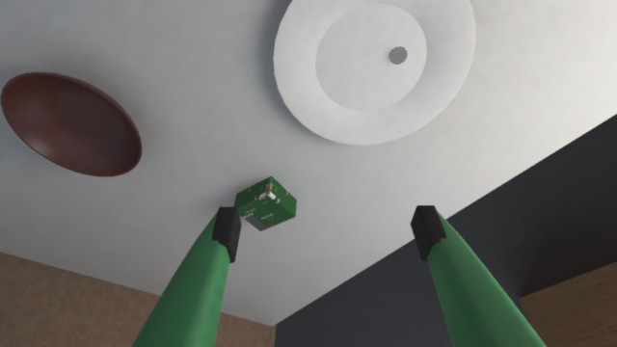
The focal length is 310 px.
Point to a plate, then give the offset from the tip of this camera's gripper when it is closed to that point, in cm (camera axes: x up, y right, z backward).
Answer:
[358,70], offset (14.0, 4.9, -21.2)

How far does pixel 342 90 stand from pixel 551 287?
227.3cm

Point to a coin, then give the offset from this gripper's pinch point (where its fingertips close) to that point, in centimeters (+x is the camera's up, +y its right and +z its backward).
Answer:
[398,55], offset (15.3, 9.2, -19.6)

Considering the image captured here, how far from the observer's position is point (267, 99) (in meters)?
0.396

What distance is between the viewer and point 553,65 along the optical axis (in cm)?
35.8

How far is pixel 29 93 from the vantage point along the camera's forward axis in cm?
37.9

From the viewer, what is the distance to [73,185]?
20.24 inches

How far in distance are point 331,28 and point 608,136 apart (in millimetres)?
1363

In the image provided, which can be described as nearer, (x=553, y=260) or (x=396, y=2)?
(x=396, y=2)

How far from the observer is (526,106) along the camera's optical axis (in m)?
0.395

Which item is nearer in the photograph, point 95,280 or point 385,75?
point 385,75

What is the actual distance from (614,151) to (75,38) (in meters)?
1.677

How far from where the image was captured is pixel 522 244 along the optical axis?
5.361ft

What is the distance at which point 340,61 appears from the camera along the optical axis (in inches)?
14.00

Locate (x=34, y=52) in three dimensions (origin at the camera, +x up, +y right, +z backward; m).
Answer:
(0.140, -0.318, -0.360)

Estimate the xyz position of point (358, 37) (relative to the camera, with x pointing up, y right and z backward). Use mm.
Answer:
(148, 54, -337)

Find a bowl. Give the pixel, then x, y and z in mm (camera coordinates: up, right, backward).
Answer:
[71,123], at (68, -323, -424)

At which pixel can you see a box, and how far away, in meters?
[265, 204], 0.480 meters

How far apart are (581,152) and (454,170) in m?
1.118

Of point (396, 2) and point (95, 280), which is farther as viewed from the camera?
point (95, 280)

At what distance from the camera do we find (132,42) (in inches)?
13.79
